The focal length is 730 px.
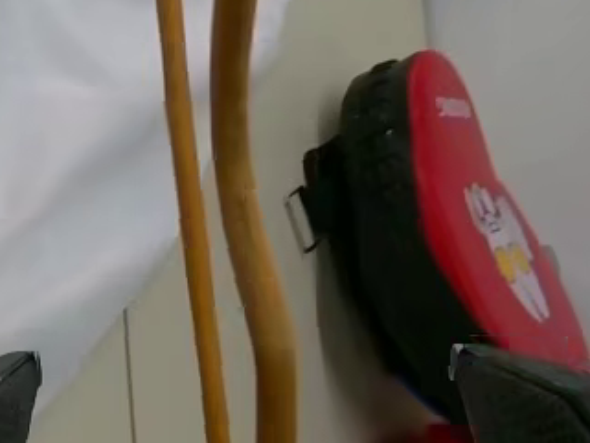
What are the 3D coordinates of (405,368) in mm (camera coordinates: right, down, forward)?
(57, 78, 389)

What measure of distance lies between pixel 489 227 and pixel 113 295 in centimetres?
24.8

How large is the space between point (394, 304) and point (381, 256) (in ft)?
0.084

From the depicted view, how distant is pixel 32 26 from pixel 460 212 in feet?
0.778

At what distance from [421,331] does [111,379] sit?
165 mm

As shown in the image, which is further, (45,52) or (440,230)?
(440,230)

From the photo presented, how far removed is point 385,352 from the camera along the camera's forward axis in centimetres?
39.4

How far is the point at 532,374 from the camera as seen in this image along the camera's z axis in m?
0.087

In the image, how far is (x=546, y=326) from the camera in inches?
16.94

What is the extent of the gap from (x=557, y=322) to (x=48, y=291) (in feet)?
1.092

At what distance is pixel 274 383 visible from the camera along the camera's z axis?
83 millimetres

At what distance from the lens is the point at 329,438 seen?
1.350ft

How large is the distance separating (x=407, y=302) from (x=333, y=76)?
0.181m

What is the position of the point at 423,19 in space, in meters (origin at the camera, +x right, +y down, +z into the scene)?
(0.109, -0.173, 0.683)

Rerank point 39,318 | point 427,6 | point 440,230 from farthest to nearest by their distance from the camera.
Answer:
point 427,6
point 440,230
point 39,318

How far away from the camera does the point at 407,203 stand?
1.259 ft

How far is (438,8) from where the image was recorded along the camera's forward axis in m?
0.683

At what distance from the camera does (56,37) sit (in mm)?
256

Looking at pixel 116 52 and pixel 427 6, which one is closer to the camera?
pixel 116 52

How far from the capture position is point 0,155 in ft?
0.724

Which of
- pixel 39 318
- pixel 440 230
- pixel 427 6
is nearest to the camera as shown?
pixel 39 318

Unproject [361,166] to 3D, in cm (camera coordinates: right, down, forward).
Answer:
(3.5, -2.8, 41.2)

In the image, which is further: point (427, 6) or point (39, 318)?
point (427, 6)
